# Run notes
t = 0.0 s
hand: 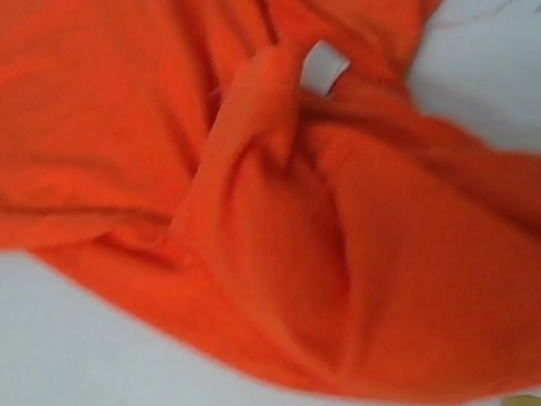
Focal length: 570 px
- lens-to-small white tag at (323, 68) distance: 10.0in
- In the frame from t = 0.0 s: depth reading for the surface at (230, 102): 9.2in
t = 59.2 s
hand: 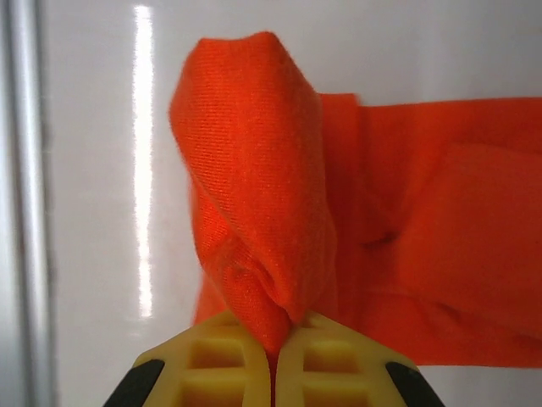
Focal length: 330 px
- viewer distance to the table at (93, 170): 7.8in
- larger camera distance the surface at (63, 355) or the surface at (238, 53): the surface at (63, 355)
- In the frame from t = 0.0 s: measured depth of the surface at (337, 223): 8.5in
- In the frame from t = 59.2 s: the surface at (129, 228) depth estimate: 8.0in
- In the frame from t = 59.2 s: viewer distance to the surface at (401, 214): 7.4in
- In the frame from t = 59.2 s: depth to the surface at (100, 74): 7.5in
